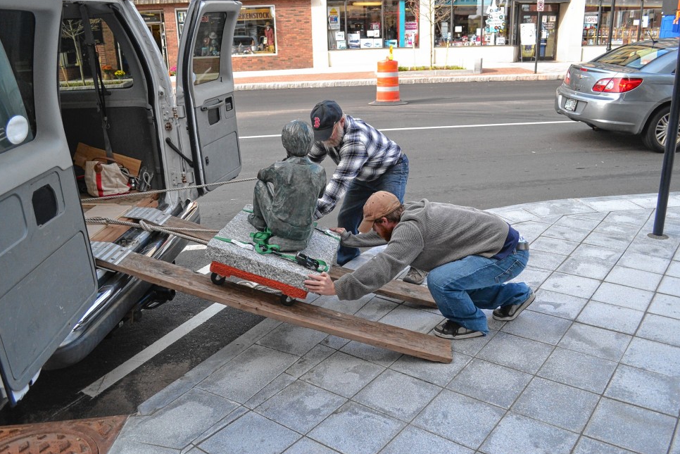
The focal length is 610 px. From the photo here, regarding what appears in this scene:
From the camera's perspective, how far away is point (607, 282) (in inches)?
190

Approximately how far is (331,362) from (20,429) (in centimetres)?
181

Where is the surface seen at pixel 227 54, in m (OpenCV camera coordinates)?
(-1.02, -1.57, 5.55)

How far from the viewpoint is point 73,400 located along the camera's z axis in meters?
3.80

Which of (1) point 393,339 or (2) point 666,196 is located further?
(2) point 666,196

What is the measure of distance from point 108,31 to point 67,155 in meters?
2.35

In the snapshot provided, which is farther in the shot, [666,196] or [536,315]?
[666,196]

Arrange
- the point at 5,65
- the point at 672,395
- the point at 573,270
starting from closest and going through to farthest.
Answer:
1. the point at 5,65
2. the point at 672,395
3. the point at 573,270

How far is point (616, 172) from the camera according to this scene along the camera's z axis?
8.52m

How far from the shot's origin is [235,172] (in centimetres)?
587

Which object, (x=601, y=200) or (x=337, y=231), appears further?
(x=601, y=200)

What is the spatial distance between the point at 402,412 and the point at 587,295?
2.06 m

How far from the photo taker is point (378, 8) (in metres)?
24.4

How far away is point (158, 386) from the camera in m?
3.90

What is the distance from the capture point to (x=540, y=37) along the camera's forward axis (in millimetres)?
25101

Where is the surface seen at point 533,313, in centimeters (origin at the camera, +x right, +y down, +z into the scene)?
(141, 63, 440)

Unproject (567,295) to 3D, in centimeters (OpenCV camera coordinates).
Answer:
(174, 53, 463)

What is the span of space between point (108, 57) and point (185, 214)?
4.88 ft

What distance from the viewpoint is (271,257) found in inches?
150

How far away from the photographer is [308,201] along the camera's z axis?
3832mm

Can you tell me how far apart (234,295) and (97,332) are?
86 centimetres

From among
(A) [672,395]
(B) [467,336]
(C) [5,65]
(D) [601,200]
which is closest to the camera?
(C) [5,65]

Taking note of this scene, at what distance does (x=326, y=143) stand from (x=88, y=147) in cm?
233
